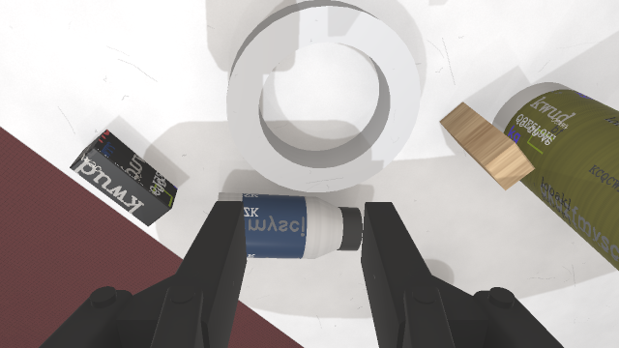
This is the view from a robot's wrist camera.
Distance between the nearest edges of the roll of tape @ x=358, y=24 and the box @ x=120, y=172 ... 0.06 m
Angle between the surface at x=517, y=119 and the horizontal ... 90°
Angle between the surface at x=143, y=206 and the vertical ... 90°
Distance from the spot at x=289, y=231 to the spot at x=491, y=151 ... 0.13 m
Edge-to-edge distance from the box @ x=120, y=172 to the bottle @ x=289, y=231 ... 0.03 m
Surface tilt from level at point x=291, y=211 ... 65°
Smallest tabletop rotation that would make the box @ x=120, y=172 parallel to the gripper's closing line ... 52°
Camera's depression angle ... 59°
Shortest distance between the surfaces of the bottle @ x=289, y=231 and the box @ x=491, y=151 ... 0.08 m
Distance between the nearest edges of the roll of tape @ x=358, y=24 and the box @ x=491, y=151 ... 0.03 m
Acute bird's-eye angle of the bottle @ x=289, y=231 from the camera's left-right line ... 8°
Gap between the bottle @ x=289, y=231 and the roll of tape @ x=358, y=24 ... 0.01 m
